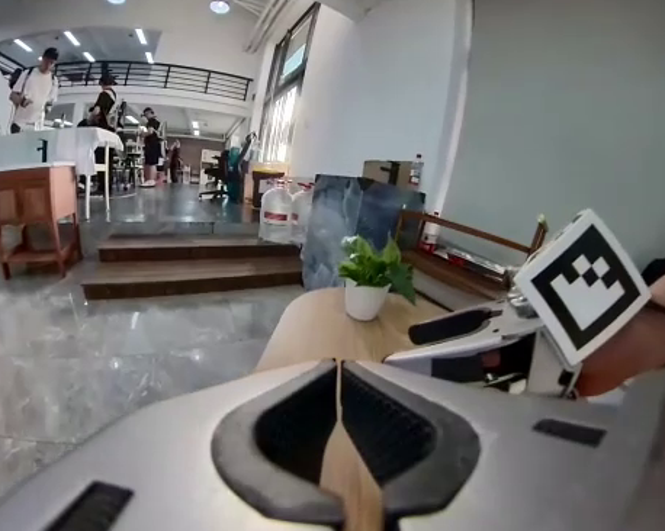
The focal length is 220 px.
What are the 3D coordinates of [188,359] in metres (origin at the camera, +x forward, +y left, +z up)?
(0.869, 0.657, -0.433)

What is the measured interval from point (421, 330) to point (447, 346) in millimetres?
88

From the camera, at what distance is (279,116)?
4169 millimetres

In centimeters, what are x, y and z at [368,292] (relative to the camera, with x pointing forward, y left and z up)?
(47.8, -7.8, -6.0)

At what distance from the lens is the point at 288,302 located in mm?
1446

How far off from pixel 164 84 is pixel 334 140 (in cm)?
641.4

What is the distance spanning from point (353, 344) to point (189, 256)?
1537 mm

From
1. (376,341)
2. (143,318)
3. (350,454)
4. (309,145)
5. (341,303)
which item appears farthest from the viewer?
(309,145)

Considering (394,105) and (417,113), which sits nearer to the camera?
(417,113)

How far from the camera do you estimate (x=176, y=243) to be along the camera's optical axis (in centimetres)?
147.3

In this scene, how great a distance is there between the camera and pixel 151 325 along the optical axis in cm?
96.9

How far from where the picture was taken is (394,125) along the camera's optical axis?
1.45m

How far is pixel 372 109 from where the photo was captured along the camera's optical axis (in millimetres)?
1624

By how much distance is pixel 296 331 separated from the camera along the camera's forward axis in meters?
0.45

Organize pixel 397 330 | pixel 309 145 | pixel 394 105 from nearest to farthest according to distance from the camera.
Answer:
pixel 397 330 → pixel 394 105 → pixel 309 145

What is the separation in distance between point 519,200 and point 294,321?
135.4 cm

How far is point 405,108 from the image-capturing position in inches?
52.70

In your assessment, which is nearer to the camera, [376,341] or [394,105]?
[376,341]

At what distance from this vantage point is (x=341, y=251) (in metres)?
1.20

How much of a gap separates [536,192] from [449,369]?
4.501ft

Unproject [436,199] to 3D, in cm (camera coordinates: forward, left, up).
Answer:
(133.6, -69.2, 43.7)

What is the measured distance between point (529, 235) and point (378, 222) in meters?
0.88

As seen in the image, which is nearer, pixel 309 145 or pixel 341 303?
pixel 341 303
